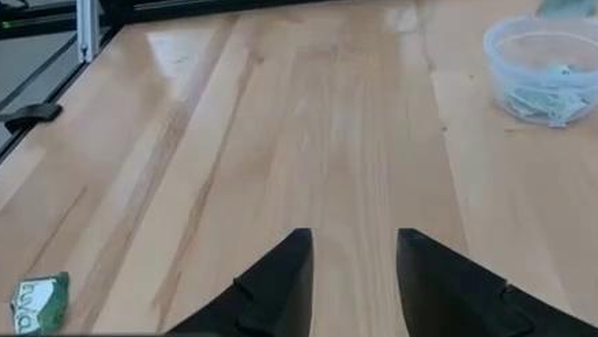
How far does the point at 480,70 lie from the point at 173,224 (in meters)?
0.314

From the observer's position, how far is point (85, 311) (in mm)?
285

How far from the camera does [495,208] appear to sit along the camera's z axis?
0.296 metres

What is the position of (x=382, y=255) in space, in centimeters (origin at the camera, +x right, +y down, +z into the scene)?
(5.3, 5.6, 28.2)

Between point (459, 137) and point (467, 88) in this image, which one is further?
point (467, 88)

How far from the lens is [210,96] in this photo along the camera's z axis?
46.9 cm

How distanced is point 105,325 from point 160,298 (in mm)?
36

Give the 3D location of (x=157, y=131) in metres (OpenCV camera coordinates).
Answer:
(-0.138, -0.036, 0.433)

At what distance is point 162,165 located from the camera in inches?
15.42

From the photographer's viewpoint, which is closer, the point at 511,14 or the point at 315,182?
the point at 315,182

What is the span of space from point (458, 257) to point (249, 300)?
1.73 inches

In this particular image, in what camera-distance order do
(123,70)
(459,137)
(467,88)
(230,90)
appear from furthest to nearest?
(123,70)
(230,90)
(467,88)
(459,137)

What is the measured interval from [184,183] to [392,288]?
0.193 m

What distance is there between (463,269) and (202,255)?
0.817ft

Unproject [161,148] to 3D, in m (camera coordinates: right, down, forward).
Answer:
(-0.127, -0.019, 0.412)

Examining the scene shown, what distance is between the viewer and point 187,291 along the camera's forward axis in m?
0.285

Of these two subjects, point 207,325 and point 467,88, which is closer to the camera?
point 207,325

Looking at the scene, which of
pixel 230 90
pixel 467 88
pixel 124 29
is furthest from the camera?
pixel 124 29

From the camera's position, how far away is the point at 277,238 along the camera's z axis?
30.7 centimetres

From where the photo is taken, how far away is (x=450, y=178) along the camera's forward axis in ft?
1.062

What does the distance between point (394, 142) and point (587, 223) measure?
0.148 m

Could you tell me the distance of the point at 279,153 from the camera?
1.235 ft

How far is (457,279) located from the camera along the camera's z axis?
3.02 inches
